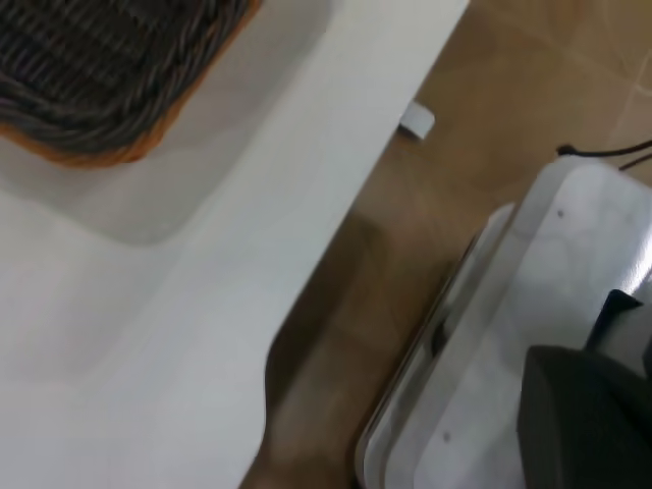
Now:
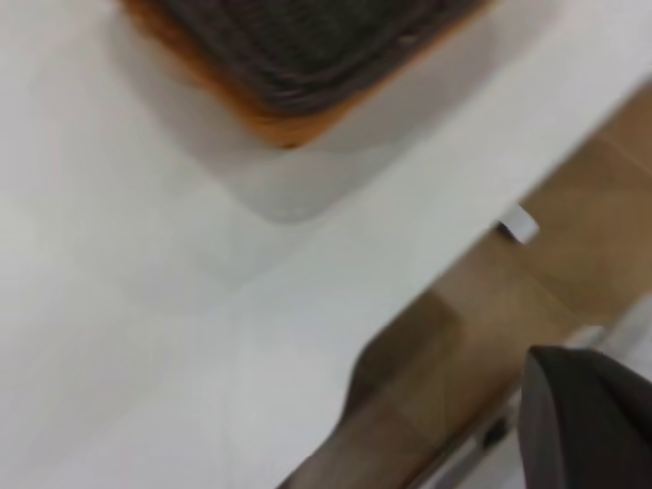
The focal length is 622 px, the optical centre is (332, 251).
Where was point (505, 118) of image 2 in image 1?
[353, 59]
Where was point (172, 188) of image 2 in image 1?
[20, 241]
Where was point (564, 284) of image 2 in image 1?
[472, 168]
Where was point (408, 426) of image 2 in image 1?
[363, 346]
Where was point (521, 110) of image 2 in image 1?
[366, 46]
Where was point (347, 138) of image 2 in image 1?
[195, 128]
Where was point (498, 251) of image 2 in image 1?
[403, 153]
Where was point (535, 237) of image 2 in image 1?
[433, 130]
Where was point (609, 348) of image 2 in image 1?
[520, 236]
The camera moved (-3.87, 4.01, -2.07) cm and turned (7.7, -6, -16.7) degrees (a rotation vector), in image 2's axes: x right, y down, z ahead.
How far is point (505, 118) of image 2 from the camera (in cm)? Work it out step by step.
In image 1: (353, 59)
Lens distortion: small
Without the rotation = (353, 59) rotated by (-7.7, 6, 16.7) degrees = (458, 168)
Disparity in y = 168 - 118 = 50 px
Pixels from centre = 168 - 251 = -83 px
Depth = (focal length * move down - pixels from centre * move ahead) / disparity = (622 * 4.01 - (-83) * (-2.07)) / 50 = (2494.22 - 171.81) / 50 = 2322.41 / 50 = 46.4 cm
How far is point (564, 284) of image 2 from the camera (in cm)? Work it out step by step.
In image 1: (472, 168)
Lens distortion: small
Without the rotation = (472, 168) rotated by (-7.7, 6, 16.7) degrees = (547, 304)
Disparity in y = 304 - 284 = 20 px
Pixels from centre = 304 - 251 = 53 px
Depth = (focal length * move down - pixels from centre * move ahead) / disparity = (622 * 4.01 - 53 * (-2.07)) / 20 = (2494.22 - (-109.71)) / 20 = 2603.93 / 20 = 130.2 cm
